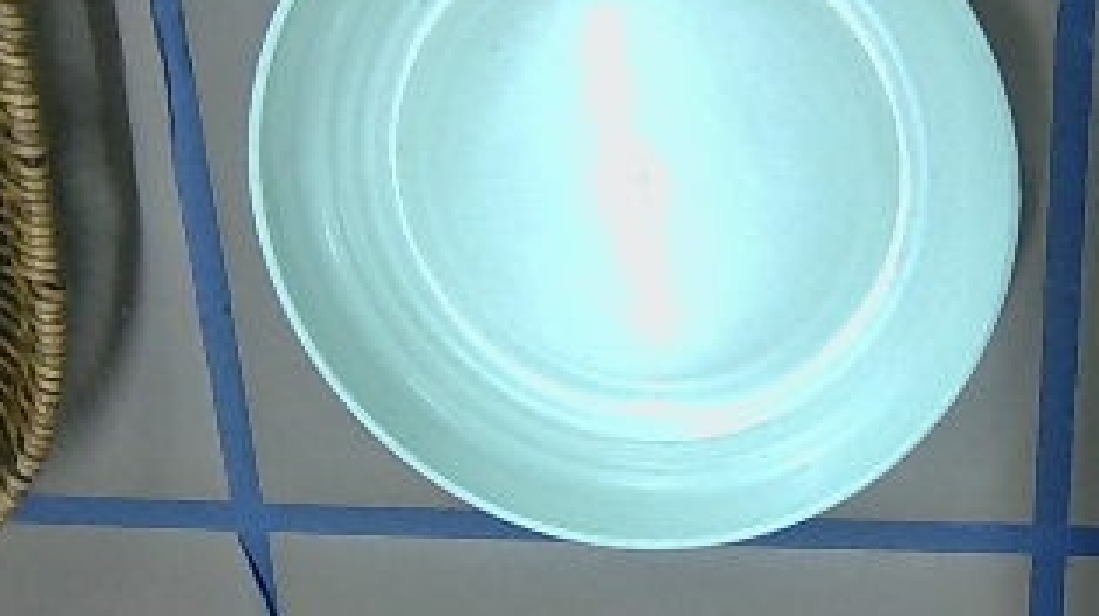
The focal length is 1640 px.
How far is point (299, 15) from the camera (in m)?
0.41
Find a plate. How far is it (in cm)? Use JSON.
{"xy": [635, 176], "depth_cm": 42.9}
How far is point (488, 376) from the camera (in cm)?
45.0
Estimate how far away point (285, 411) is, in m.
0.47
